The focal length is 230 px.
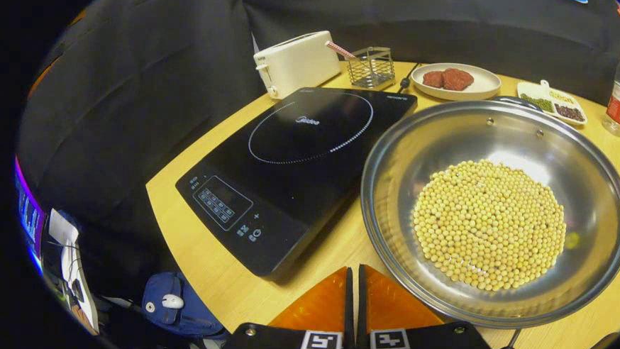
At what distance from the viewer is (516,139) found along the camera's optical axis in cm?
18.9

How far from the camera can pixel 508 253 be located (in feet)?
0.439

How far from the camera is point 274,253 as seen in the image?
0.614 ft

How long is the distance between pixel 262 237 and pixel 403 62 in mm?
683

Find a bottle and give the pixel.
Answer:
(619, 96)

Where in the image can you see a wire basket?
(371, 66)

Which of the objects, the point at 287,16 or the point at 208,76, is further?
the point at 208,76

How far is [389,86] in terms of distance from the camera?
1.541 feet

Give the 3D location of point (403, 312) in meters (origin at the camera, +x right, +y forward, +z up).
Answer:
(0.040, 0.080, -0.073)

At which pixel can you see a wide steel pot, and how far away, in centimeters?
[406,156], 22.3 centimeters

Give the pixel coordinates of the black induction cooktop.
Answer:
(300, 163)

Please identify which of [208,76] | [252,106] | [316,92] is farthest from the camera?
[208,76]

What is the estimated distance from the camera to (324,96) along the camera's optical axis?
0.402 m

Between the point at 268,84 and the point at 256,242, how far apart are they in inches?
18.30

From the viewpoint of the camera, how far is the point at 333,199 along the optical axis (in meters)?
0.214

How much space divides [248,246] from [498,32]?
2.308 ft

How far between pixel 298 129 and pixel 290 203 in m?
0.149

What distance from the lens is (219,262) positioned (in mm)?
252

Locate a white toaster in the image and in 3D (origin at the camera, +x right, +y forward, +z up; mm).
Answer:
[296,62], at (-43, 488, 302)

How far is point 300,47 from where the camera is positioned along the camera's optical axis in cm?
47.2

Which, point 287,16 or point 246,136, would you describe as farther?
point 287,16

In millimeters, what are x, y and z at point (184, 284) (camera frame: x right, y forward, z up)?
(-496, 667, -456)
